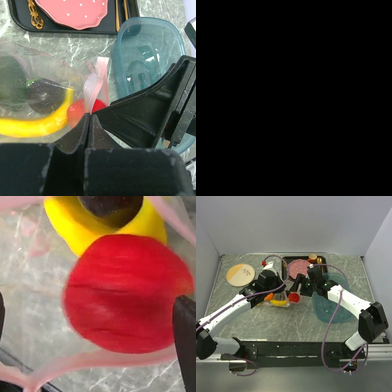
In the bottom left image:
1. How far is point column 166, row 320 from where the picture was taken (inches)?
I'd say 6.5 inches.
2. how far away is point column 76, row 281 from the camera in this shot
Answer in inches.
About 6.9 inches.
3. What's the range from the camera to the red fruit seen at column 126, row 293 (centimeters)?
Depth: 16.1 centimeters.
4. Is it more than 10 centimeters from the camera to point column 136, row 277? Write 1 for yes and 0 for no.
1
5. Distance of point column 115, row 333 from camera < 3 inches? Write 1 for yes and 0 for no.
0
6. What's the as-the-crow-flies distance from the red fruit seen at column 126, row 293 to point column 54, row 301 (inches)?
My estimate is 9.8 inches.
